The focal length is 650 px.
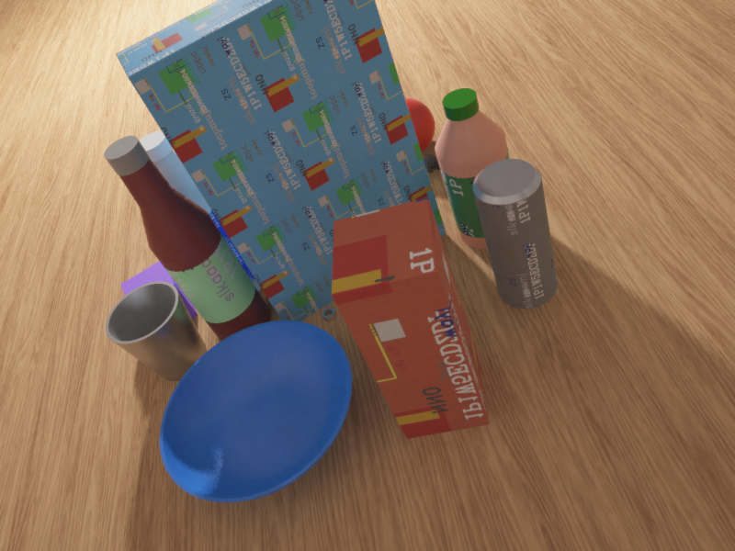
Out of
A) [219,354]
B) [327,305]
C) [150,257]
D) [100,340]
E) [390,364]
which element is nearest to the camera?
[390,364]

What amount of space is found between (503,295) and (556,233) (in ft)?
0.327

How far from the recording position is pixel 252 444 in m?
0.570

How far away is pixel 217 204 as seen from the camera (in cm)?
54.2

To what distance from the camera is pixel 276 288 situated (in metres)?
0.620

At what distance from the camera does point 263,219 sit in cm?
57.0

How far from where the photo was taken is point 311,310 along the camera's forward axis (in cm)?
65.7

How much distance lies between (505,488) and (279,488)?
0.167 metres

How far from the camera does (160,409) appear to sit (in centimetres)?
63.6

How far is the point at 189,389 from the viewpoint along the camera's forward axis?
0.596m

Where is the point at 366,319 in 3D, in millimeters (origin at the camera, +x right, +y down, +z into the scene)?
(-1, 28, 422)

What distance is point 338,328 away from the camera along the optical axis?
25.06 inches

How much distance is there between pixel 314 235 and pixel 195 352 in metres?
0.170

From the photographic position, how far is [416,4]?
1.067 m

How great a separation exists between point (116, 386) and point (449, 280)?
401 millimetres

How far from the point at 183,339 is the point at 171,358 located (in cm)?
2.2

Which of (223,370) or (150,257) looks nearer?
(223,370)

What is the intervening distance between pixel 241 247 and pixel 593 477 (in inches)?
13.39

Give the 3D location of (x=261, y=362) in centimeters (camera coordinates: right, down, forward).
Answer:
(-10.0, 8.2, 61.6)

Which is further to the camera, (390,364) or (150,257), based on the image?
(150,257)

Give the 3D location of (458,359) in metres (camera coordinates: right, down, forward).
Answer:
(0.064, 0.059, 0.455)

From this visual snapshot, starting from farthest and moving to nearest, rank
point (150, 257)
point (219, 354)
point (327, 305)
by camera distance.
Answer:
point (150, 257) > point (327, 305) > point (219, 354)

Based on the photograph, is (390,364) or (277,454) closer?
(390,364)
